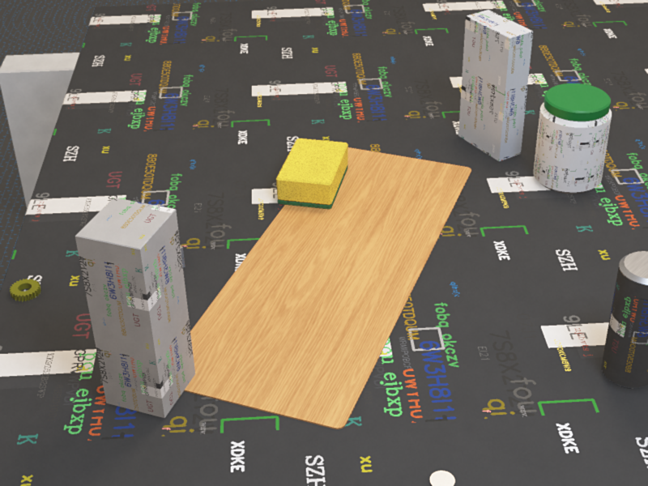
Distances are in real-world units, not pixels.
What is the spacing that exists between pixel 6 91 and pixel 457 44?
1.313m

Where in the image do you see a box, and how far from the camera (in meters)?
(494, 83), 1.344 meters

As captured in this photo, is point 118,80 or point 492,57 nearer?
point 492,57

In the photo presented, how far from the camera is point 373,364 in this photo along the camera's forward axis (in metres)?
1.052

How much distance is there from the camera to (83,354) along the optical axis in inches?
42.38

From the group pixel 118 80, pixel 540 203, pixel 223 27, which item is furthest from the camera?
pixel 223 27

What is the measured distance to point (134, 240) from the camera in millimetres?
891

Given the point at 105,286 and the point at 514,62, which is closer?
the point at 105,286

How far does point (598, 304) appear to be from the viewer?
1.130 m

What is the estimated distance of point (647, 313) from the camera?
95.9cm

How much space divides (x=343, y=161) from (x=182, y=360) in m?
0.429

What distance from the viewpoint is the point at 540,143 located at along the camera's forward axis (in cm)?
130.7

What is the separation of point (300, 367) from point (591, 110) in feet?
1.624

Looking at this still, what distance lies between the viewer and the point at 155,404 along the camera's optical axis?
986 mm

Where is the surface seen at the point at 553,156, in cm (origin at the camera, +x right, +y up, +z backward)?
(28.8, 10.8, -129.4)

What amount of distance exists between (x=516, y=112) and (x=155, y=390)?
645mm

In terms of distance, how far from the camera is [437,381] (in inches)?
40.59

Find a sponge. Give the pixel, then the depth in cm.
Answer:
[313, 173], 129.4 cm

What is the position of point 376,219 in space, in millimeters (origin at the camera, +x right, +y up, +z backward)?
(65, 30, -1276)
